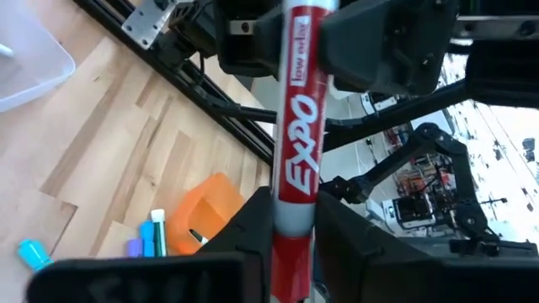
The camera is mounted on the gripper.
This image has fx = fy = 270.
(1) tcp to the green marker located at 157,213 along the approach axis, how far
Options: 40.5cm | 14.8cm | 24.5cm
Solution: 24.5cm
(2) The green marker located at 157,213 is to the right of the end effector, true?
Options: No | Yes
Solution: No
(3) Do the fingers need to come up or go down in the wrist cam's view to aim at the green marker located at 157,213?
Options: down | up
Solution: down
